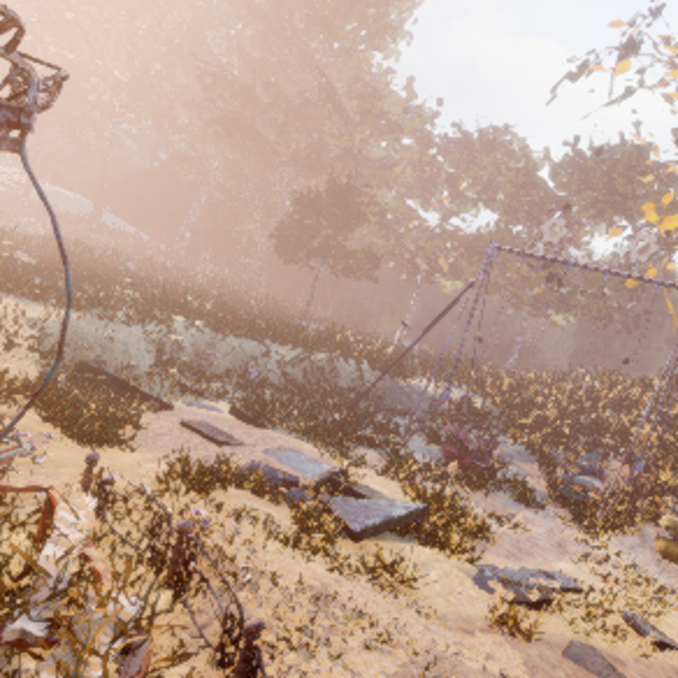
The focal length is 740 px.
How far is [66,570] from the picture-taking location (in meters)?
5.21

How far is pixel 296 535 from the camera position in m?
10.4

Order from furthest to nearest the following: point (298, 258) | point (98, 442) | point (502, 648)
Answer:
point (298, 258)
point (98, 442)
point (502, 648)

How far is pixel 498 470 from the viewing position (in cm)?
2126

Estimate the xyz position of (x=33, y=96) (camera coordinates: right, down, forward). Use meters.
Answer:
(-1.38, -1.07, 3.66)

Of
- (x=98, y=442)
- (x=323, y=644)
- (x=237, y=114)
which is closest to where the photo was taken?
(x=323, y=644)

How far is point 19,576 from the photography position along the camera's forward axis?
6.51 meters

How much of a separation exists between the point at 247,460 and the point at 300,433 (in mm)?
3183

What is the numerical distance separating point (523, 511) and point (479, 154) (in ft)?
171

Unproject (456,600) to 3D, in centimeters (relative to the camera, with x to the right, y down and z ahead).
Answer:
(167, 372, 1001)

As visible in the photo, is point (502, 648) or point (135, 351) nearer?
point (502, 648)

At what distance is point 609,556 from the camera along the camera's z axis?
1454 cm

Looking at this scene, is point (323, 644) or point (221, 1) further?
point (221, 1)

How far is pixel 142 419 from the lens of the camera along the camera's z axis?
609 inches

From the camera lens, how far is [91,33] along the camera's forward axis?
2513 inches

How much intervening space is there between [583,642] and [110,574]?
6.96 m

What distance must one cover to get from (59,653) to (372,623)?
13.3 ft

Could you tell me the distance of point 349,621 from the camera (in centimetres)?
764

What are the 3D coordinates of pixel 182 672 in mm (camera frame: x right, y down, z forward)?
(-1295, 2794, 5939)

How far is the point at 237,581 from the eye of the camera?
7981 mm

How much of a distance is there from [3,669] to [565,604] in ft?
27.8

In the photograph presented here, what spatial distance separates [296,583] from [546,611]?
4.56 meters

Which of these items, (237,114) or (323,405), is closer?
(323,405)
